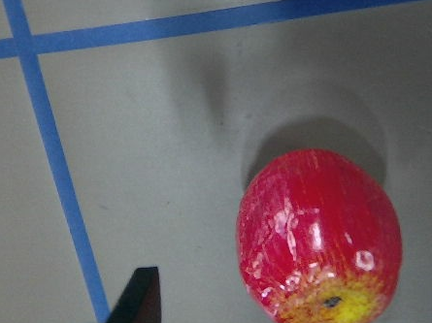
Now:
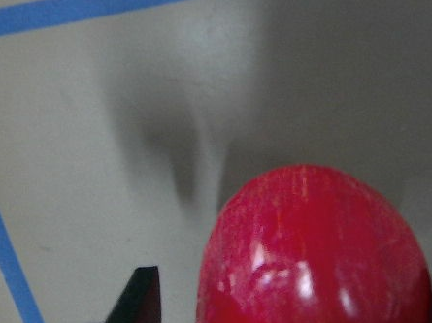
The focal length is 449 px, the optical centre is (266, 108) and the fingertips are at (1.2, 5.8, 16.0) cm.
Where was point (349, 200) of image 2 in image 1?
[347, 171]
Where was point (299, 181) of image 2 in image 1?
[312, 159]
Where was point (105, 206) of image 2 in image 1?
[152, 176]
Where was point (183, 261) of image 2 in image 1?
[210, 220]
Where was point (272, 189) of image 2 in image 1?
[293, 164]
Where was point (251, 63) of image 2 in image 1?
[270, 76]
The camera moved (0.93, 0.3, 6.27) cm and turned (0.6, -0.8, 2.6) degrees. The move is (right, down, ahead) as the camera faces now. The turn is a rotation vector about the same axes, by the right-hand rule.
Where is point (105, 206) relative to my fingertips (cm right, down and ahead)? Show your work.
Same point in image 1: (152, 176)
Lens distortion: small
With the camera's turn undone = (152, 176) rotated by (-0.6, 0.8, -2.6) degrees = (162, 186)
Parallax in x = 162 - 105 = 57 px
Pixels from centre = 162 - 266 = -104 px
Depth = (focal length · move right - pixels from centre · move ahead) / parallax = (449 · 0.93 - (-104) · 6.27) / 57 = (417.57 - (-652.08)) / 57 = 1069.65 / 57 = 18.8 cm
Right of the camera = (x - centre x) · depth / focal length = (105 - 266) · 18.8 / 449 = -6.7 cm
Down from the camera = (y - centre y) · depth / focal length = (206 - 108) · 18.8 / 449 = 4.1 cm
Offset = (right, down, depth) - fingertips = (-6.7, 4.1, 18.8) - (1.2, 5.8, 16.0) = (-7.9, -1.7, 2.8) cm
Between the fingers? no
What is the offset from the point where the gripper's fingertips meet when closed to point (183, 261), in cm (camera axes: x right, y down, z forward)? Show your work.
Same point in image 1: (210, 220)
Lens distortion: small
With the camera's turn undone = (210, 220) rotated by (-0.6, 0.8, -2.6) degrees = (221, 227)
Parallax in x = 221 - 183 = 38 px
Pixels from centre = 221 - 266 = -45 px
Depth = (focal length · move right - pixels from centre · move ahead) / parallax = (449 · 0.93 - (-45) · 6.27) / 38 = (417.57 - (-282.15)) / 38 = 699.72 / 38 = 18.4 cm
Right of the camera = (x - centre x) · depth / focal length = (183 - 266) · 18.4 / 449 = -3.4 cm
Down from the camera = (y - centre y) · depth / focal length = (261 - 108) · 18.4 / 449 = 6.3 cm
Offset = (right, down, depth) - fingertips = (-3.4, 6.3, 18.4) - (1.2, 5.8, 16.0) = (-4.6, 0.5, 2.4) cm
Between the fingers? no
